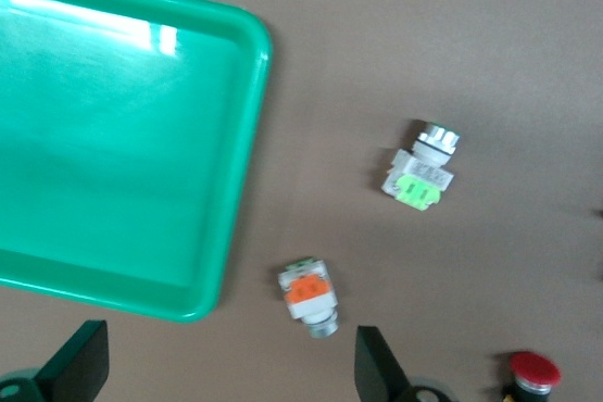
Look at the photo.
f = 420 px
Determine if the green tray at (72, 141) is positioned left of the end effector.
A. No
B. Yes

B

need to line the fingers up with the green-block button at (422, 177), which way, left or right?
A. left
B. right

B

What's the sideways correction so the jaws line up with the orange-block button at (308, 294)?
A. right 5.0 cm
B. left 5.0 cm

A

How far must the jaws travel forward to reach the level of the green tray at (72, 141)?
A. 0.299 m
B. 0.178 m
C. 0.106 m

B

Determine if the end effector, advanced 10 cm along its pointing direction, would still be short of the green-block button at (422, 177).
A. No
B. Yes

B

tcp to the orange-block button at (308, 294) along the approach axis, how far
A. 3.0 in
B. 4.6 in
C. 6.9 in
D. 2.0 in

C

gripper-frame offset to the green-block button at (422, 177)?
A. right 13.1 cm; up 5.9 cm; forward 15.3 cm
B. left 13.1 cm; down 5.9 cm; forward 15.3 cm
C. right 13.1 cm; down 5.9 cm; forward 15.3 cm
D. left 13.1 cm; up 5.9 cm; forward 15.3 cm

A

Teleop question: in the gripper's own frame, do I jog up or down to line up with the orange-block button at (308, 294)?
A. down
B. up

A

